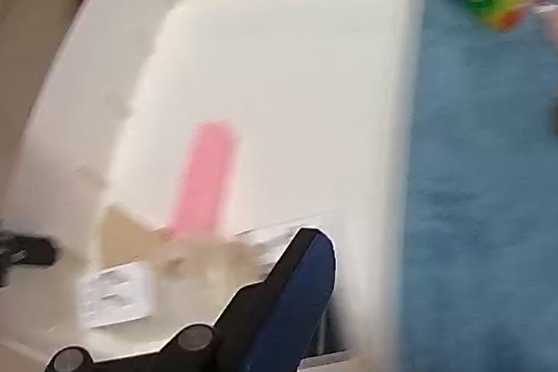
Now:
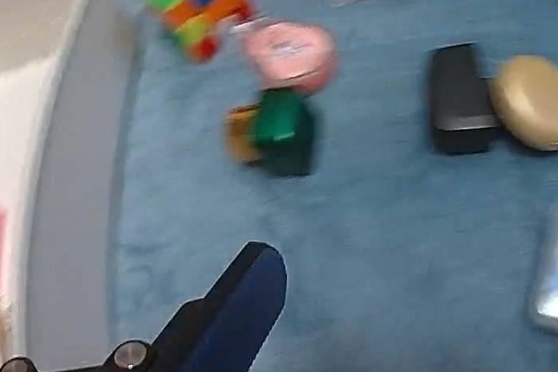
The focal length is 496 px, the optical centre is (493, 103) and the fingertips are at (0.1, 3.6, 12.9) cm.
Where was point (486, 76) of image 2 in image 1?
out of view
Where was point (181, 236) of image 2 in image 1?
[492, 190]
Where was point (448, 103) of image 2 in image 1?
out of view
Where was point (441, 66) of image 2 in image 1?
out of view
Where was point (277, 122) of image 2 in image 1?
out of view
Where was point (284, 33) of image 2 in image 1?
out of view
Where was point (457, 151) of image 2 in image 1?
out of view
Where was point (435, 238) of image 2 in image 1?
out of view
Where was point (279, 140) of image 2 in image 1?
out of view
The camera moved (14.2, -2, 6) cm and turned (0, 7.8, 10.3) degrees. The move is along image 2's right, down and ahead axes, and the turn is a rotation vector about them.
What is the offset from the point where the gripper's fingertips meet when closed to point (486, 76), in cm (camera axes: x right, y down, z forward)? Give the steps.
In image 1: out of view, so can't triangulate
Depth by eye ≈ 26.5 cm
Right of the camera = (x - centre x) × depth / focal length = (486 - 493) × 26.5 / 496 = -0.4 cm
Down from the camera = (y - centre y) × depth / focal length = (76 - 103) × 26.5 / 496 = -1.4 cm
From the fingertips = (right, down, depth) - fingertips = (-0.4, -1.4, 26.5) - (0.1, 3.6, 12.9) = (-0.5, -5.0, 13.6) cm
Would the fingertips close on that exact spot? no
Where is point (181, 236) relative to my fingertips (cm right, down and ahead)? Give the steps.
In image 1: (492, 190)
Lens distortion: too large to triangulate
Depth by eye ≈ 22.6 cm
Right of the camera ≈ -17.1 cm
Down from the camera ≈ 7.3 cm
From the fingertips = (right, down, depth) - fingertips = (-17.1, 7.3, 22.6) - (0.1, 3.6, 12.9) = (-17.2, 3.7, 9.7) cm
Would the fingertips close on that exact spot? no
